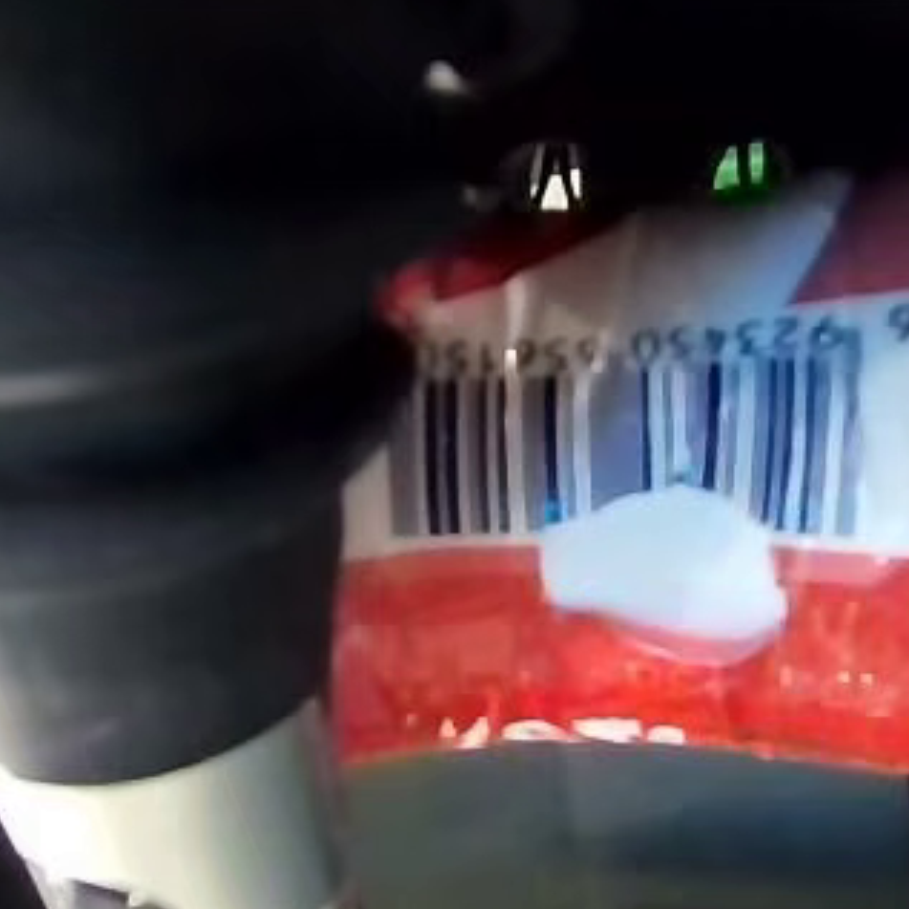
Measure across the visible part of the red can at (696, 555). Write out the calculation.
Actual size ≈ 5.4 cm
Opposite edges: (694, 744), (700, 208)
Size in pixels = √((700 − 694)² + (744 − 208)²) = 536 px
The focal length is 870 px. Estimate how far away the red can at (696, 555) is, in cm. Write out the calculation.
Depth = focal length × actual size ÷ size in pixels = 870 × 5.4 ÷ 536 = 8.8 cm
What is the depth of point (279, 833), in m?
0.074
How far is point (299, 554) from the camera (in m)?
0.064
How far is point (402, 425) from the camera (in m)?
0.086
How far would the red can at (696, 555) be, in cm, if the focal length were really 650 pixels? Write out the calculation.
Depth = focal length × actual size ÷ size in pixels = 650 × 5.4 ÷ 536 = 6.5 cm
